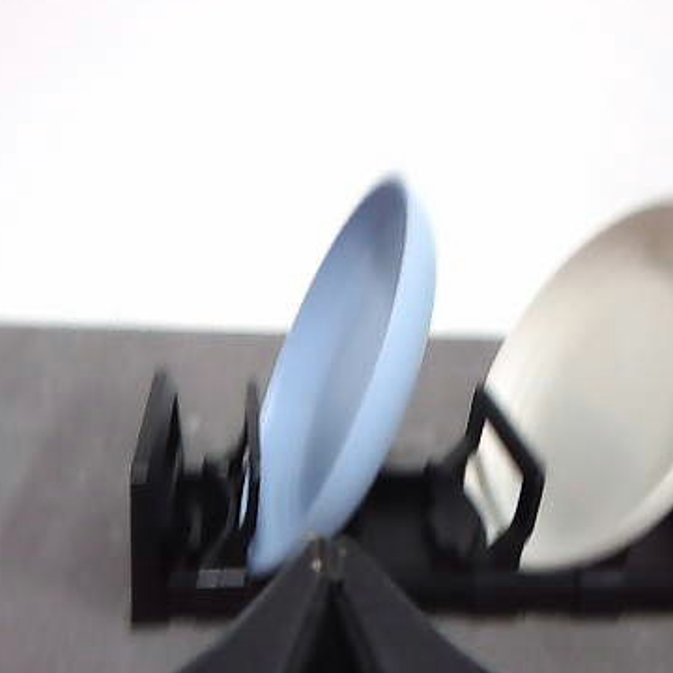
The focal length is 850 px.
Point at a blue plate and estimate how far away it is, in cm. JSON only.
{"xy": [348, 374], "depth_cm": 47.7}
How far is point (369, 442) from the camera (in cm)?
35.8
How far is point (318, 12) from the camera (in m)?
0.682
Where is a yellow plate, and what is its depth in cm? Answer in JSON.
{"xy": [629, 380], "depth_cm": 45.2}
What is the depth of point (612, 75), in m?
0.724
